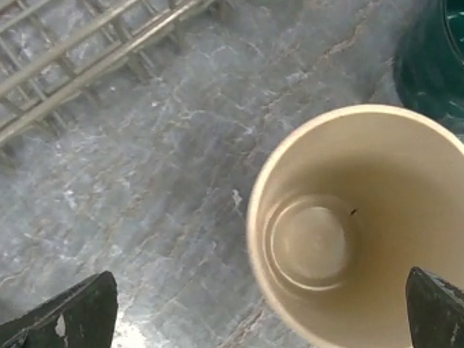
1. If the centre marker had to be moved to sit on the cup, should the marker go right or left?
A: right B: left
A
2. Suppose the cup gets nudged to the left in the picture; would it end up more centred?
A: no B: yes
B
